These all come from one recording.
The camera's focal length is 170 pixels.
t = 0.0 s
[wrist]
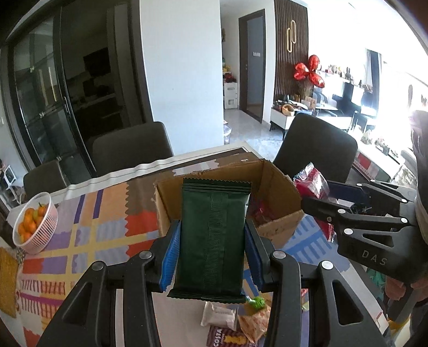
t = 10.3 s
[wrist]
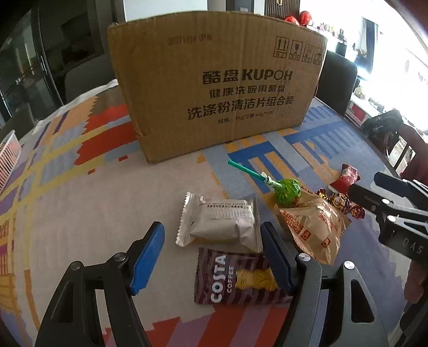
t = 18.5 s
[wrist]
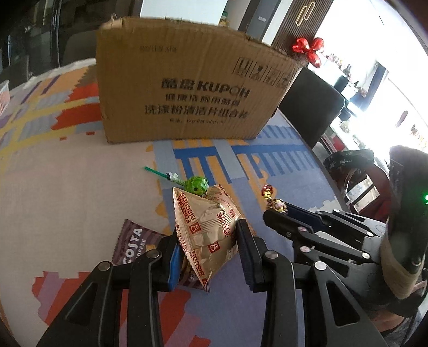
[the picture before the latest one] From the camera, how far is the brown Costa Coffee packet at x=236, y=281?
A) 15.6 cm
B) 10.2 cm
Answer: B) 10.2 cm
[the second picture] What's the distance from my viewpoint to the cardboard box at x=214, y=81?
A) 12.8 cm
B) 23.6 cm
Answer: A) 12.8 cm
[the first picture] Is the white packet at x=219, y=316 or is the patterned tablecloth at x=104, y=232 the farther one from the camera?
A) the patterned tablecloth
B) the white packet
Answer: A) the patterned tablecloth
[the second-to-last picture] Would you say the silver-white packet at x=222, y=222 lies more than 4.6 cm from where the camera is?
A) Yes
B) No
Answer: A) Yes
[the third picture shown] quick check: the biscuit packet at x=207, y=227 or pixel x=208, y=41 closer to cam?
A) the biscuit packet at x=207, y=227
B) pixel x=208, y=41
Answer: A) the biscuit packet at x=207, y=227
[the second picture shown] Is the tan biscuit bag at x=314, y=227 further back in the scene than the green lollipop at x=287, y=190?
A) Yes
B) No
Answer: B) No
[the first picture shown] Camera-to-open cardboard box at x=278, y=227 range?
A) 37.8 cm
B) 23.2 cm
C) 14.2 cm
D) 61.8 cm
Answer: B) 23.2 cm
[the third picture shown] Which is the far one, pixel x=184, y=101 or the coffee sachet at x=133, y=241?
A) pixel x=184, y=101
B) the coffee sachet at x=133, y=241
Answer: A) pixel x=184, y=101
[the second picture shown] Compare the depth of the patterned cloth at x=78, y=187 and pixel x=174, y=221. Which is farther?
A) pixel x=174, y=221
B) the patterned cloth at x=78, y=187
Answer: B) the patterned cloth at x=78, y=187
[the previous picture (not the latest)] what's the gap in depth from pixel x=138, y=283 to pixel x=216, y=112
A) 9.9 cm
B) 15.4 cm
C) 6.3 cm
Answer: A) 9.9 cm
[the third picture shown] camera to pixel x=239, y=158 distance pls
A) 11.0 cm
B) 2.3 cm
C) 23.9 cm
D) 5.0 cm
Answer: C) 23.9 cm
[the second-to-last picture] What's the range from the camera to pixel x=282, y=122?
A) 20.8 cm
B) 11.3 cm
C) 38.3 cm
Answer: A) 20.8 cm
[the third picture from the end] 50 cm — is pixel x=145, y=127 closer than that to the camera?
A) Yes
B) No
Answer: B) No
